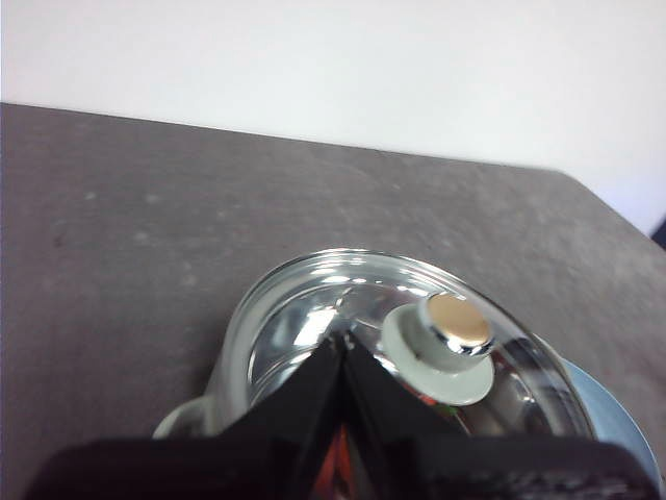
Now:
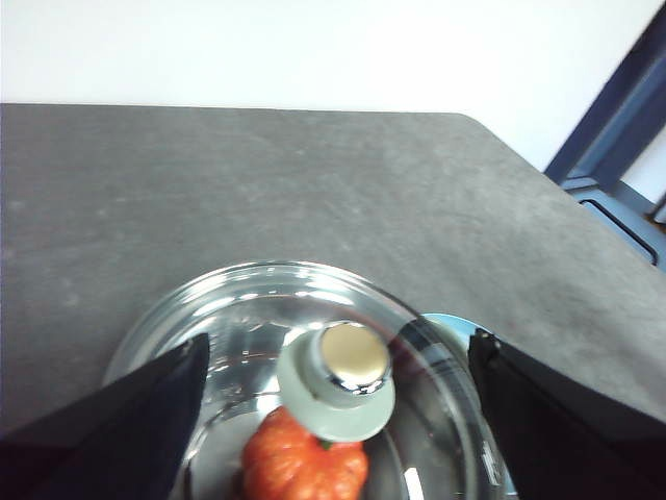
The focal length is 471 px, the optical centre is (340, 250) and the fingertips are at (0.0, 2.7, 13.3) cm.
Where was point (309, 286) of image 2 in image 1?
[410, 283]
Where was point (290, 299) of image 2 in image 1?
[391, 291]
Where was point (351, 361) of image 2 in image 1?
[455, 325]
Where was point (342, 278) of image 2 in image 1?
[442, 279]
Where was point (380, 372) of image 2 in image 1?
[483, 340]
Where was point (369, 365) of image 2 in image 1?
[473, 331]
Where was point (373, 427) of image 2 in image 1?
[471, 394]
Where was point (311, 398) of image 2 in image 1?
[413, 357]
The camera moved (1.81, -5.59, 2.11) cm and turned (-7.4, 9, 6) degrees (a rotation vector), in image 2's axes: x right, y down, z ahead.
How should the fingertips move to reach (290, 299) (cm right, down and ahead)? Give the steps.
Match in image 1: (391, 291)
Lens distortion: small
Corrected for the turn = (391, 291) rotated by (7.4, -9, -6) degrees = (318, 228)
Parallax in y = 228 - 299 = -71 px
Pixels from centre = 228 - 250 = -22 px
Depth = (focal length * move down - pixels from centre * move ahead) / parallax = (471 * (-5.59) - (-22) * 2.11) / (-71) = (-2632.89 - (-46.42)) / (-71) = -2586.47 / (-71) = 36.4 cm
Right of the camera = (x - centre x) * depth / focal length = (290 - 340) * 36.4 / 471 = -3.9 cm
Down from the camera = (y - centre y) * depth / focal length = (299 - 250) * 36.4 / 471 = 3.8 cm
From the fingertips = (right, down, depth) - fingertips = (-3.9, 3.8, 36.4) - (0.0, 2.7, 13.3) = (-3.9, 1.1, 23.1) cm
Between the fingers? no
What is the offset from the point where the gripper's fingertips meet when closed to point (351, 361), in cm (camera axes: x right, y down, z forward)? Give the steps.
Match in image 1: (455, 325)
Lens distortion: small
Corrected for the turn = (455, 325) rotated by (7.4, -9, -6) degrees = (382, 254)
Parallax in y = 254 - 361 = -107 px
Pixels from centre = 254 - 250 = 4 px
Depth = (focal length * move down - pixels from centre * move ahead) / parallax = (471 * (-5.59) - 4 * 2.11) / (-107) = (-2632.89 - 8.44) / (-107) = -2641.33 / (-107) = 24.7 cm
Right of the camera = (x - centre x) * depth / focal length = (351 - 340) * 24.7 / 471 = 0.6 cm
Down from the camera = (y - centre y) * depth / focal length = (361 - 250) * 24.7 / 471 = 5.8 cm
From the fingertips = (right, down, depth) - fingertips = (0.6, 5.8, 24.7) - (0.0, 2.7, 13.3) = (0.6, 3.1, 11.4) cm
Between the fingers? no
